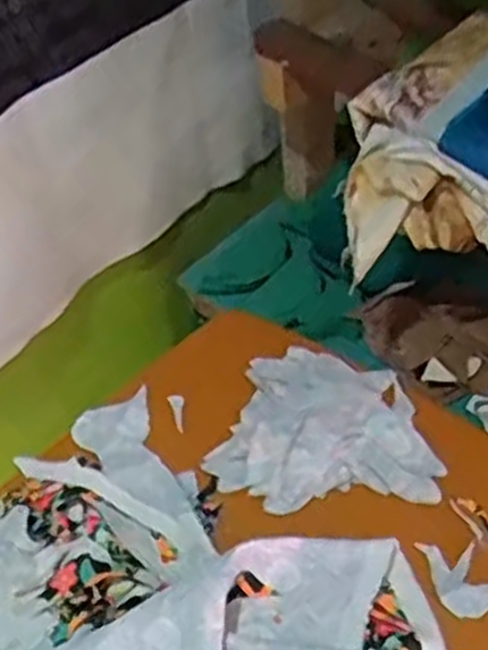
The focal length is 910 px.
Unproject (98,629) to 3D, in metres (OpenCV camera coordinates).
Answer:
(-0.105, 0.218, 0.639)

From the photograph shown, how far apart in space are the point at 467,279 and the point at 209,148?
0.363 m

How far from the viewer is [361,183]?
2.611 ft

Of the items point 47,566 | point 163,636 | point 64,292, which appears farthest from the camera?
point 64,292

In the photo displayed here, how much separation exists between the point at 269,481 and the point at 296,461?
1.12 inches

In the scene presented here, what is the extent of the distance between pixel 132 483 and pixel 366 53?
1.755 ft

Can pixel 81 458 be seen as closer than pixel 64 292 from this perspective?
Yes

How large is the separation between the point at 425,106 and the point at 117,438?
1.235 ft

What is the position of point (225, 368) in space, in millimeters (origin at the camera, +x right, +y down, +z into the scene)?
(-16, 42, 857)

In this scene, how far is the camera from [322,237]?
1107 millimetres

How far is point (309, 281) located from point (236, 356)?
0.792 ft

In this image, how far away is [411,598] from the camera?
0.659 m

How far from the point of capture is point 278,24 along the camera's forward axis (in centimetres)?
97.8

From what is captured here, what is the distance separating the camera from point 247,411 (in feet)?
2.627

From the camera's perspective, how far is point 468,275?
969mm

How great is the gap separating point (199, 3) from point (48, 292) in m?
0.342

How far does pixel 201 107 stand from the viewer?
1.109 m

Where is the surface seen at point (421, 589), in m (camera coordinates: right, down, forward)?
(0.135, 0.202, 0.665)

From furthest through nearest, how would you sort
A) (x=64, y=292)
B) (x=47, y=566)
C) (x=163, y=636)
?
(x=64, y=292)
(x=47, y=566)
(x=163, y=636)

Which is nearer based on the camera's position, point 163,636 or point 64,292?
point 163,636

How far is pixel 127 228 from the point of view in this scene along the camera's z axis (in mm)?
1075

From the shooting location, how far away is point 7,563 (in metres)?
0.707
